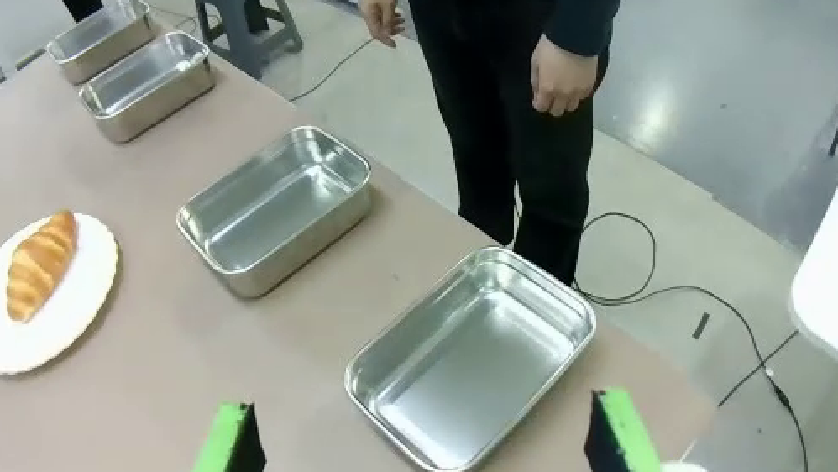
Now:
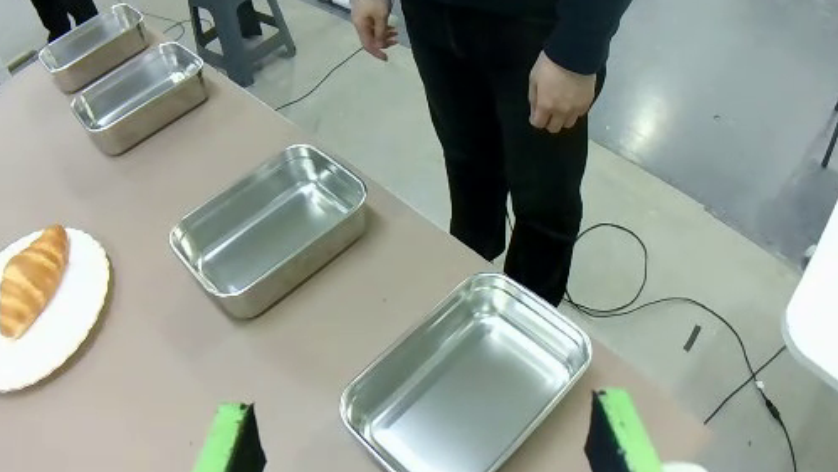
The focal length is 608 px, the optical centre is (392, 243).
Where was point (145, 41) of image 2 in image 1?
[151, 31]
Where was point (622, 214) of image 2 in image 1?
[630, 203]
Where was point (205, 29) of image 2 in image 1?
[212, 25]
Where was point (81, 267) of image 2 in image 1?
[89, 251]
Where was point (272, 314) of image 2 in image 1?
[279, 293]
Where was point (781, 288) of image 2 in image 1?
[788, 273]
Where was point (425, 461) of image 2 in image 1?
[430, 434]
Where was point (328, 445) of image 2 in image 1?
[333, 420]
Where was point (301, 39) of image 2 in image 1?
[308, 34]
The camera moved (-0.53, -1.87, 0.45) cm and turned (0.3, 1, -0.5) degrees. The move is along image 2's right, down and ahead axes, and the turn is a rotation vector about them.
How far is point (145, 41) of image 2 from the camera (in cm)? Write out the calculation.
In image 1: (151, 31)
Lens distortion: too large to triangulate
Depth: about 93.4 cm
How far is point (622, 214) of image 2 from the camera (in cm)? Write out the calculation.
In image 1: (630, 203)
Lens distortion: too large to triangulate
Depth: about 171.1 cm
